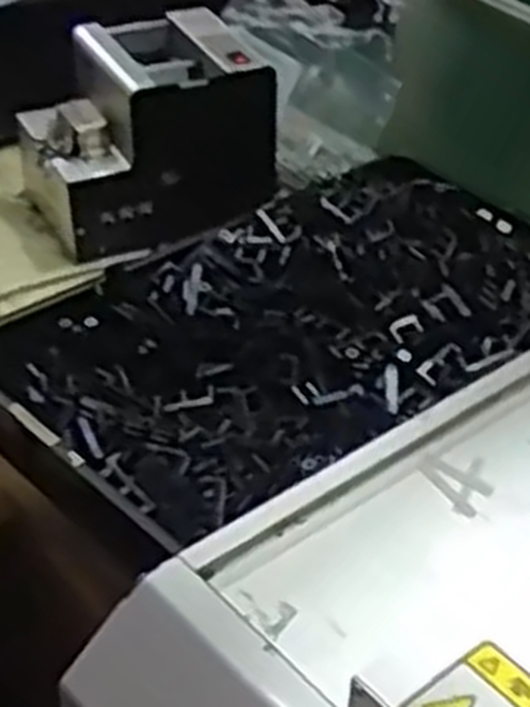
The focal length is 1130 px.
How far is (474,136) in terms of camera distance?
1772 millimetres

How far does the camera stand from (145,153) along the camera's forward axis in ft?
3.094

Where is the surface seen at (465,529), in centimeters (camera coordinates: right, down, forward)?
(9.5, 8.4, 52.6)

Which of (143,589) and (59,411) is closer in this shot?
(143,589)

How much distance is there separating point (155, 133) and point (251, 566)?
51.3cm

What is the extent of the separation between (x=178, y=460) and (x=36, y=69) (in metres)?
0.523

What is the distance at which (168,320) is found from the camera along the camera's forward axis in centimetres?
83.8

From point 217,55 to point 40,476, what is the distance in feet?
1.279

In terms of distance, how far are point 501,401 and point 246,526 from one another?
16.5 cm

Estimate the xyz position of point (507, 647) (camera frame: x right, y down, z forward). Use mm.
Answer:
(100, 122, 454)

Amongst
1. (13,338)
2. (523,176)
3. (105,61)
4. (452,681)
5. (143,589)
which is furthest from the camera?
(523,176)

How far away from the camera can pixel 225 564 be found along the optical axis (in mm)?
510

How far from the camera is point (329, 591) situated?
49.5 centimetres

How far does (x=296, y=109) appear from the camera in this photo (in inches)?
41.82

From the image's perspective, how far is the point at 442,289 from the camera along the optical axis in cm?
82.6

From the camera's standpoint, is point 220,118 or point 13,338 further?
point 220,118

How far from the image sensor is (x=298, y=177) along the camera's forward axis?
1.043m

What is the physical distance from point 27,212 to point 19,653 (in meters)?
0.381

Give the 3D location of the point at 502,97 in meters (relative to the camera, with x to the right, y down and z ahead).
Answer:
(0.368, -0.394, 1.747)

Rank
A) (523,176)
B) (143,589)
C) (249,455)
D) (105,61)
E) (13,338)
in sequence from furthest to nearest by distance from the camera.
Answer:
(523,176), (105,61), (13,338), (249,455), (143,589)

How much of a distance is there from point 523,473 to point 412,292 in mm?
289

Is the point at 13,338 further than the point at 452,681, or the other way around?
the point at 13,338

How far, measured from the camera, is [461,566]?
0.502 m
